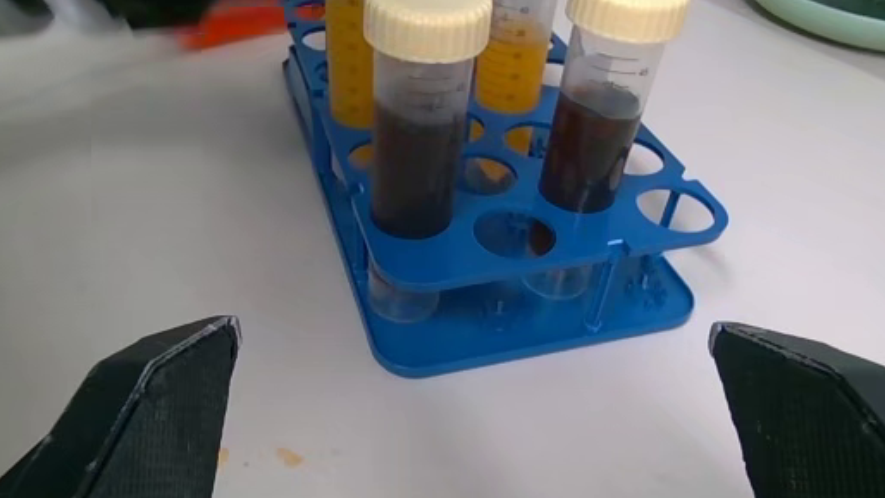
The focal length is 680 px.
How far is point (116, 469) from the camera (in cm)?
6.3
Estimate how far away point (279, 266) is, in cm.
27.6
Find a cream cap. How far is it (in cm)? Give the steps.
Location: (427, 16)
Edges: (364, 16), (489, 16)
Size in pixels = 489 - 364 = 125 px
True size ≈ 3.3 cm
Depth = focal length · true size / size in pixels = 680 · 3.3 / 125 = 18.0 cm
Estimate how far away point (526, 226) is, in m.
0.23
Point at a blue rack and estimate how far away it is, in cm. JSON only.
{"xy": [488, 319], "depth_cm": 24.5}
